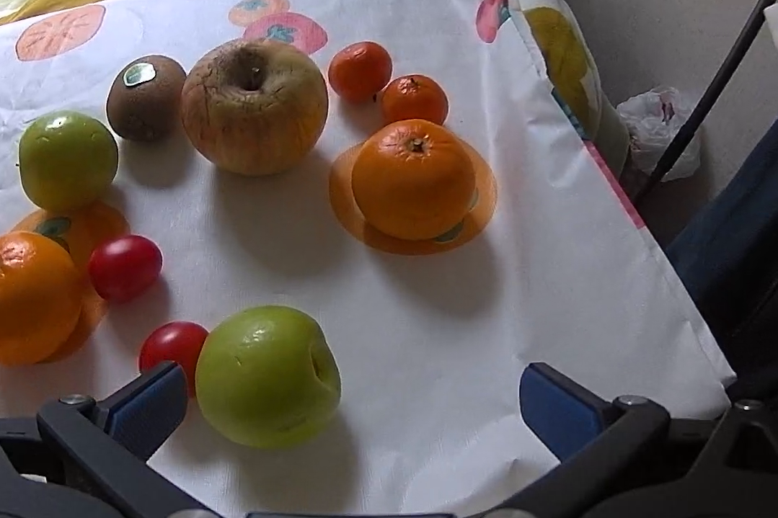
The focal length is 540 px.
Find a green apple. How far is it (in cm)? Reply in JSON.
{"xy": [267, 377], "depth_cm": 17.3}
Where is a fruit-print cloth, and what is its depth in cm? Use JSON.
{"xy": [432, 338], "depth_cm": 23.2}
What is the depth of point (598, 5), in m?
0.889
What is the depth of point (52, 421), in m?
0.078
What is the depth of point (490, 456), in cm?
19.1
